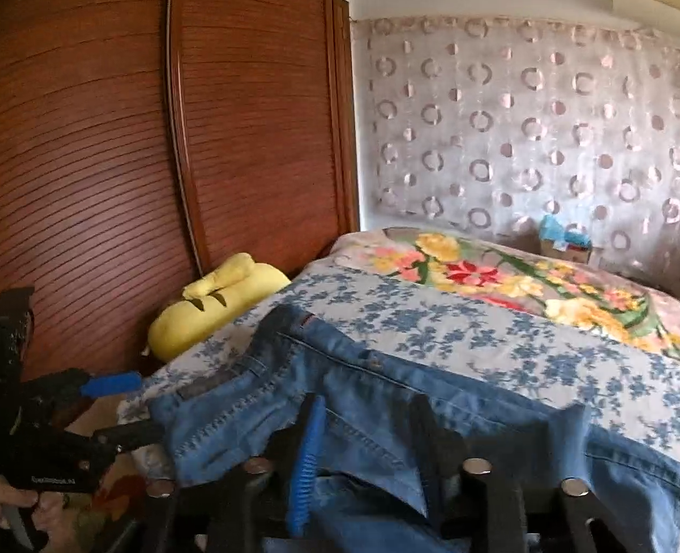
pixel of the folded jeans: <476, 417>
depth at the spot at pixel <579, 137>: 141 cm
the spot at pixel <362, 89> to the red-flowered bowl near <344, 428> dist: not in the image
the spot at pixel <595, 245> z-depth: 156 cm
